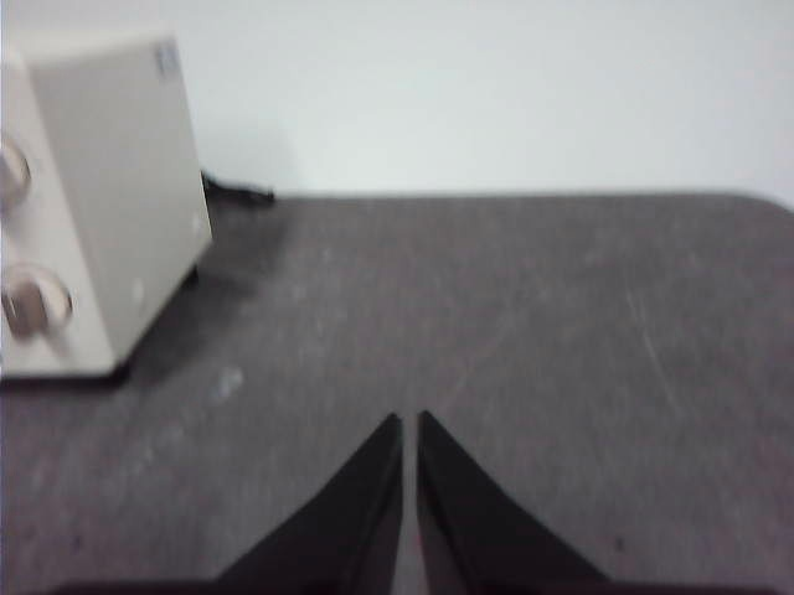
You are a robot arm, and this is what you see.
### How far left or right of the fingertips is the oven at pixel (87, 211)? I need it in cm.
16.8 cm left.

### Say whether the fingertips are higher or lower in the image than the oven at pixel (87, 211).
Lower.

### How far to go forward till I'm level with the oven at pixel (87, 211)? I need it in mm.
Approximately 187 mm.

